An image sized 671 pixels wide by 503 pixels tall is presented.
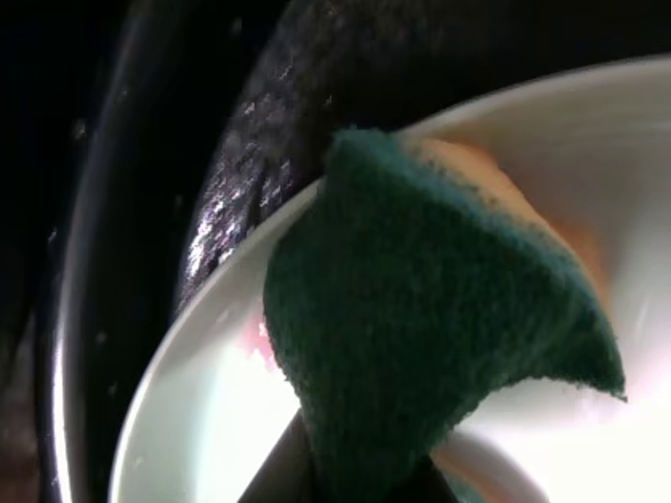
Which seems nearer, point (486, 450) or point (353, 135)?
point (353, 135)

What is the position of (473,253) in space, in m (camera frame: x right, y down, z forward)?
(0.019, 0.000, 0.071)

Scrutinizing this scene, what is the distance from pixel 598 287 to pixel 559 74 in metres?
0.038

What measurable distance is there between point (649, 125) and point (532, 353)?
1.56 inches

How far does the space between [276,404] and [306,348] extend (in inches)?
1.07

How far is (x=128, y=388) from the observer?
0.098 meters

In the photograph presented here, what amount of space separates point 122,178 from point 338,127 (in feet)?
0.115

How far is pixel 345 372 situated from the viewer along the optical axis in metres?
0.071

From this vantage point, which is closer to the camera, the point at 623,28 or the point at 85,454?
the point at 623,28

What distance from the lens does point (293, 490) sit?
0.064m

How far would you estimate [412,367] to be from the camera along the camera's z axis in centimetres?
7.2

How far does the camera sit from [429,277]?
2.81 inches

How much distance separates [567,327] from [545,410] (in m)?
0.026

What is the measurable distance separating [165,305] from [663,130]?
87mm

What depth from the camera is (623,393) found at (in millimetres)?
96

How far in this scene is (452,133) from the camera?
7.9cm

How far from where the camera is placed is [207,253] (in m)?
0.089

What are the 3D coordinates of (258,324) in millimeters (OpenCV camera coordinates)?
(-13, 13, 91)

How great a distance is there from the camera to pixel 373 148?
76mm

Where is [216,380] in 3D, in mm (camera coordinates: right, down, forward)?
(-22, 24, 96)
